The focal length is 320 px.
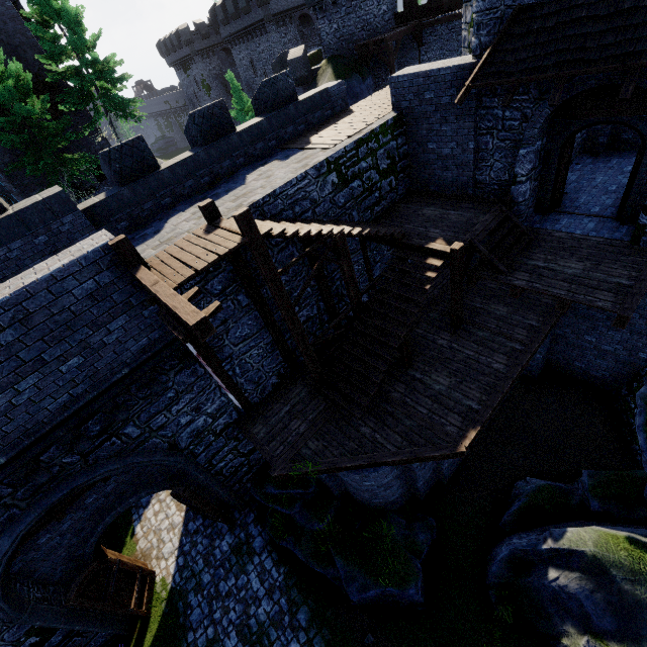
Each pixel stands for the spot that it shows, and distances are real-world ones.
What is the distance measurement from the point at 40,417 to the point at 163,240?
481 cm

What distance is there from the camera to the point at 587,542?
23.9ft

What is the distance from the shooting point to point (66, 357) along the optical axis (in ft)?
21.7

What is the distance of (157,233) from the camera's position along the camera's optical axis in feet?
29.8

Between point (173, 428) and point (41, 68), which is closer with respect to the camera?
point (173, 428)

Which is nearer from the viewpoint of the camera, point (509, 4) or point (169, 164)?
point (509, 4)

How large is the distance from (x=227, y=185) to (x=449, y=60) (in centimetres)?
787

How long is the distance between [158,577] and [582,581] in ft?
44.0

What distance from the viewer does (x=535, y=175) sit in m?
10.0

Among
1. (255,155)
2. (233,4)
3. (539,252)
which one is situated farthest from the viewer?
(233,4)

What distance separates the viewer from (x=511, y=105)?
354 inches

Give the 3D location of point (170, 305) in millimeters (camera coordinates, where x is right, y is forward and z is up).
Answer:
(-2423, 5117, 280)

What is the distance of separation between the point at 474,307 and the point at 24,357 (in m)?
12.6

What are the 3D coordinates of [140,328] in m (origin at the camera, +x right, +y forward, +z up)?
(-4.19, 7.39, -0.10)

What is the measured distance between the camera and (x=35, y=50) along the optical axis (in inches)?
913

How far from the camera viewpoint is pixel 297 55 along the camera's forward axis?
24625 mm

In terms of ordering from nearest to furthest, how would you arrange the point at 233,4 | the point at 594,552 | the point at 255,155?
the point at 594,552 → the point at 255,155 → the point at 233,4

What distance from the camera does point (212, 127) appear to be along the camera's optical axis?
10.8 meters

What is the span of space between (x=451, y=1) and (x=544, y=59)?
20454 millimetres

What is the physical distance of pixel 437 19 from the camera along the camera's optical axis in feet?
70.0

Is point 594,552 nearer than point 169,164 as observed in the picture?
Yes

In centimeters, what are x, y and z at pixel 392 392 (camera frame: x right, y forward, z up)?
(220, 1027, -220)

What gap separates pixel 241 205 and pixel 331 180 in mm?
3058
